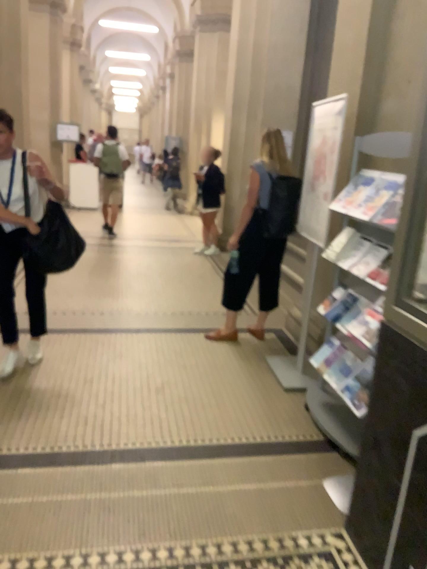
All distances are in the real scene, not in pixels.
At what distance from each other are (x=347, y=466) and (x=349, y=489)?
20cm

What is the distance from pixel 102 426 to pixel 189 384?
701 mm

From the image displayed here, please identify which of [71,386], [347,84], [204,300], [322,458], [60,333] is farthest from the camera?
[204,300]

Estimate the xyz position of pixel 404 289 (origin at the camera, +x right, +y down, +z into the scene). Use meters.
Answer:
(0.66, 0.04, 1.65)

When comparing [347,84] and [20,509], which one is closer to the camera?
[20,509]

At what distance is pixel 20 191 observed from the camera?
9.55ft

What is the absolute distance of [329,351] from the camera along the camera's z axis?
278 centimetres

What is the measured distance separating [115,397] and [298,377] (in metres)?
1.19

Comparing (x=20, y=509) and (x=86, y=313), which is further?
(x=86, y=313)

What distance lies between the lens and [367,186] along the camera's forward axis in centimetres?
252

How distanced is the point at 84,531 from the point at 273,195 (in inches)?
99.3

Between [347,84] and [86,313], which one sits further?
[86,313]

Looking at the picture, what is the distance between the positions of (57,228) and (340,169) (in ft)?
5.76

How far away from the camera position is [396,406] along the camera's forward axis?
1640mm

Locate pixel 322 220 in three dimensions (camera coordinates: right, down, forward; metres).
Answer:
(0.66, -0.35, 2.90)

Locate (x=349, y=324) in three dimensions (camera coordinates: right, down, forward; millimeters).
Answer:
(656, 222, 2314)

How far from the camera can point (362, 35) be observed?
126 inches

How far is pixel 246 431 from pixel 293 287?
2.26 metres

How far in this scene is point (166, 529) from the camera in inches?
75.2

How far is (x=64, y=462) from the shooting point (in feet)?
7.35

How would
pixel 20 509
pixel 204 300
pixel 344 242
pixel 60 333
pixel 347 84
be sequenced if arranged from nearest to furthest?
pixel 20 509 → pixel 344 242 → pixel 347 84 → pixel 60 333 → pixel 204 300

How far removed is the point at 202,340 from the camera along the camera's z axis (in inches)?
151

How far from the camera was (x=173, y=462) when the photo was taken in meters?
2.31
